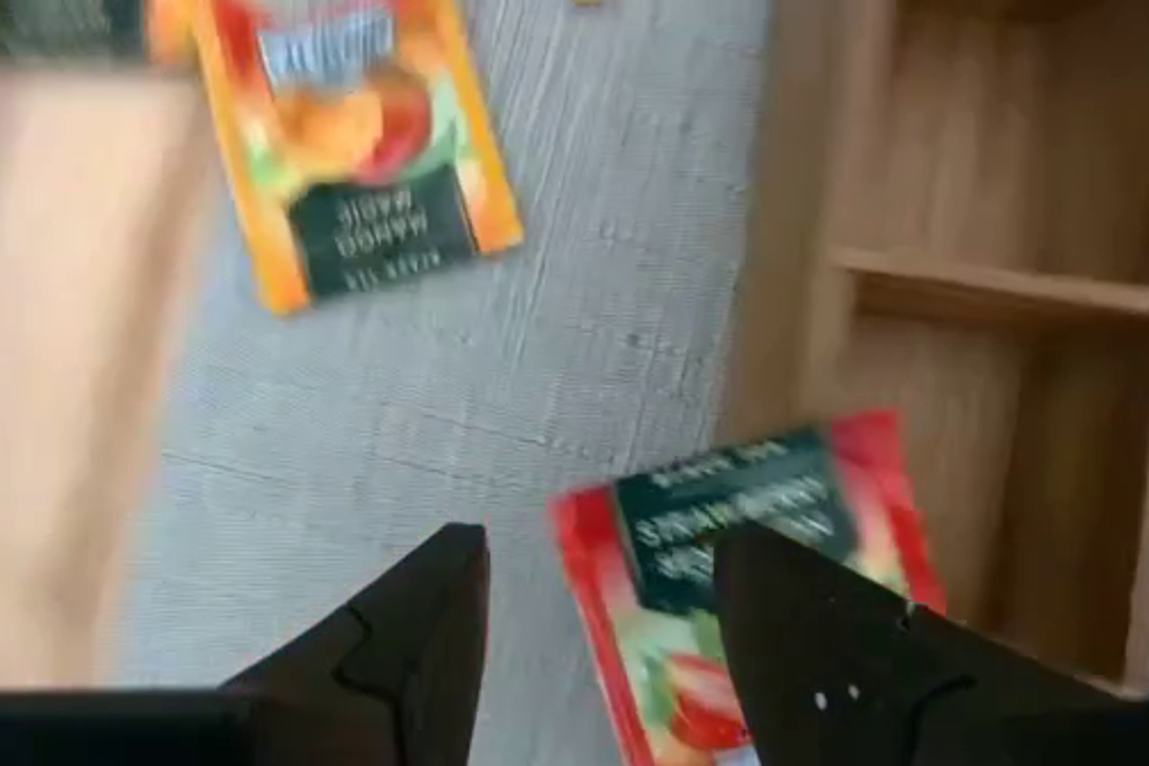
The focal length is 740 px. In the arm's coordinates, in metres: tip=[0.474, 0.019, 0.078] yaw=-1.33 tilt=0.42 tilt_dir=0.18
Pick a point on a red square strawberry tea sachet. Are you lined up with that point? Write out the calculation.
Red square strawberry tea sachet: pixel (659, 648)
Spot straight below the gripper: (594, 528)
Offset right in the image ≈ 0.011 m
Offset up in the image ≈ -0.020 m
Image right, in the arm's axes = (cos(yaw), sin(yaw)) = (cos(-1.33), sin(-1.33)) = (0.238, -0.971)
Image up, in the arm's axes = (-sin(yaw), cos(yaw)) = (0.971, 0.238)
Move = offset right × image right + offset up × image up = 0.011 × (0.238, -0.971) + (-0.020) × (0.971, 0.238) = (-0.017, -0.015) m
Target = tip + move = (0.474, 0.019) + (-0.017, -0.015) = (0.457, 0.004) m
Distance to move = √((-0.017)² + (-0.015)²) = 0.023 m
Lined up (within 0.02 m)? 0.023 ≥ 0.02, so no
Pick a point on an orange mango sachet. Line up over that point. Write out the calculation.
Orange mango sachet: pixel (356, 149)
Spot straight below the gripper: (594, 528)
Offset right in the image ≈ -0.052 m
Offset up in the image ≈ 0.087 m
Image right, in the arm's axes = (cos(yaw), sin(yaw)) = (cos(-1.33), sin(-1.33)) = (0.238, -0.971)
Image up, in the arm's axes = (-sin(yaw), cos(yaw)) = (0.971, 0.238)
Move = offset right × image right + offset up × image up = -0.052 × (0.238, -0.971) + 0.087 × (0.971, 0.238) = (0.072, 0.071) m
Target = tip + move = (0.474, 0.019) + (0.072, 0.071) = (0.546, 0.090) m
Distance to move = √(0.072² + 0.071²) = 0.101 m
Already lined up (within 0.02 m)? 0.101 ≥ 0.02, so no
